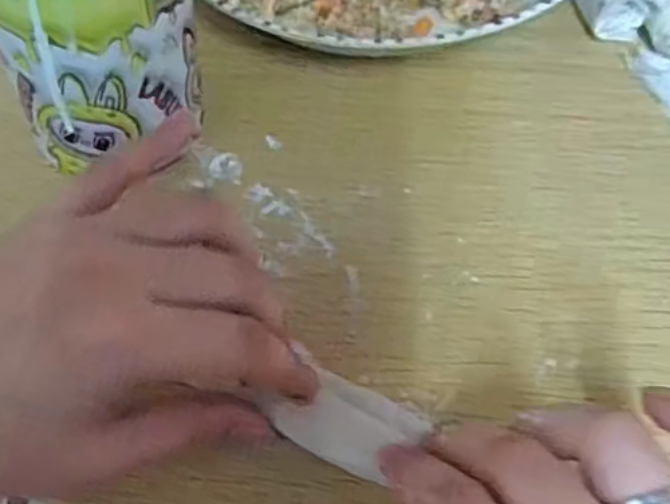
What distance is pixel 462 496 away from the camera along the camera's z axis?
0.622 feet

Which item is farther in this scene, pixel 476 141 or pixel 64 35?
pixel 476 141

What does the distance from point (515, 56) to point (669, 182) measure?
93 millimetres

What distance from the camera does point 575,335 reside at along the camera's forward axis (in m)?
0.286

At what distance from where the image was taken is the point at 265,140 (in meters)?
0.340

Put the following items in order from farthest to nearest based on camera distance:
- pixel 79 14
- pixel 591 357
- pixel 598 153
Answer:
pixel 598 153 > pixel 591 357 > pixel 79 14

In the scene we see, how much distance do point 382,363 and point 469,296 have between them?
0.045m

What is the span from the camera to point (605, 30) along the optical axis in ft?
1.258

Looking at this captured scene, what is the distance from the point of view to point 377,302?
11.51 inches

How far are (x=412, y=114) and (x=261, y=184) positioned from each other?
77mm

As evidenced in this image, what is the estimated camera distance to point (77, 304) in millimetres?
188

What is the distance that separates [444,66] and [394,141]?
2.11 inches

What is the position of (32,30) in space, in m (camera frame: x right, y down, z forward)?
(-0.107, -0.077, 0.259)

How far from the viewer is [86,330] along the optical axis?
0.185m

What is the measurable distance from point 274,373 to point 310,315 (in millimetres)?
62

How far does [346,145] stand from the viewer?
0.339 meters

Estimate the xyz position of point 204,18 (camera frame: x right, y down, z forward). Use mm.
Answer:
(-65, -111, 368)

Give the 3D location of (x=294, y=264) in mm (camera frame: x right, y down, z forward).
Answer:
(-18, 6, 299)

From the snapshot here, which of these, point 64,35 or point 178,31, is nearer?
point 64,35

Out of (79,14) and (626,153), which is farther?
(626,153)

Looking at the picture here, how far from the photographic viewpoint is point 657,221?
0.321 meters

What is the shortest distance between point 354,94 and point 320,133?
28 millimetres

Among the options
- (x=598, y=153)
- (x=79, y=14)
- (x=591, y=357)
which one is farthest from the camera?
(x=598, y=153)
